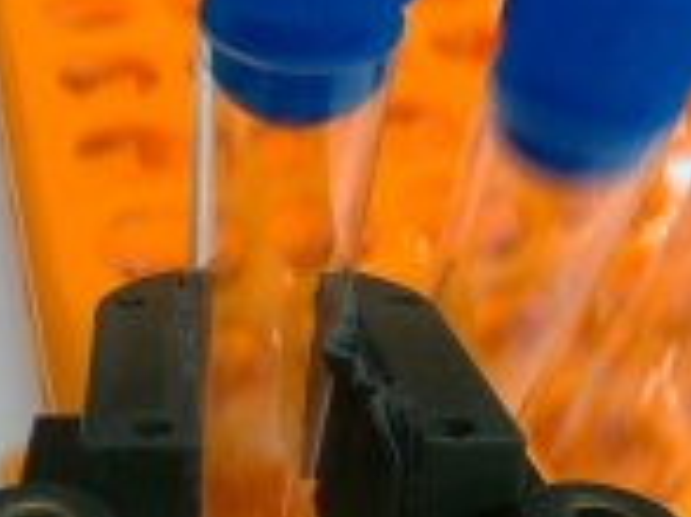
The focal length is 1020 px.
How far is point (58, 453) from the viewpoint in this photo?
81 millimetres

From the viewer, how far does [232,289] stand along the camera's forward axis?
0.079 meters

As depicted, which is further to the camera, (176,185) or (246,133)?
(176,185)

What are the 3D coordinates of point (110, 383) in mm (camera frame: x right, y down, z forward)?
(-19, 10, 82)

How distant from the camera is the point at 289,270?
3.04 inches

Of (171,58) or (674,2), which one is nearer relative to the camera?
(674,2)

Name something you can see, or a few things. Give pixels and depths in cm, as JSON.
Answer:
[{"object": "blue-capped tube", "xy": [298, 119], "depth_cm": 6.8}, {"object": "rack", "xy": [148, 143], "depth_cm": 16.4}]

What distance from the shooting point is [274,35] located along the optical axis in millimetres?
64

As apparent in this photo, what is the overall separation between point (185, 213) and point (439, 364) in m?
0.074

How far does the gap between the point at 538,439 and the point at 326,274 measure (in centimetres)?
5.9

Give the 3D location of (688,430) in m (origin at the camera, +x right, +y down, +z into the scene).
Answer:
(0.036, 0.019, 0.118)

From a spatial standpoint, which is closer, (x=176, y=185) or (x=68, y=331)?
(x=68, y=331)

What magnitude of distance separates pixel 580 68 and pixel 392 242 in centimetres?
7.5

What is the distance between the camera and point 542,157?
8.3cm

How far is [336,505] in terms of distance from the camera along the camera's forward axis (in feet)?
0.284

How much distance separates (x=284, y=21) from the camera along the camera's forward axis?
0.063 m

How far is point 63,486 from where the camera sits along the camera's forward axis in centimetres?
7.2
